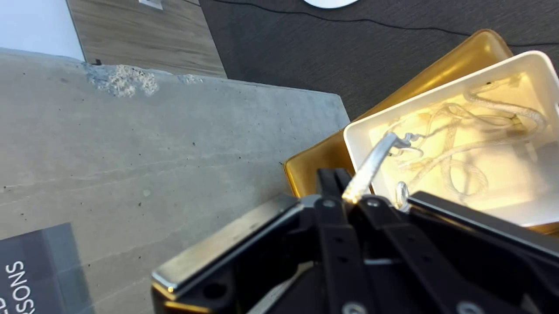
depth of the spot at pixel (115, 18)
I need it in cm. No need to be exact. 159 cm.
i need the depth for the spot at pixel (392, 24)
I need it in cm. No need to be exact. 157 cm.
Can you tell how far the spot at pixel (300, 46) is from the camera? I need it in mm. 1890 mm.
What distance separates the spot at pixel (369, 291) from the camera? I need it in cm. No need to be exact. 8 cm.
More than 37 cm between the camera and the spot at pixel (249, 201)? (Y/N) Y.
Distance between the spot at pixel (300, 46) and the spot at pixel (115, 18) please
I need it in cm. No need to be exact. 99 cm.
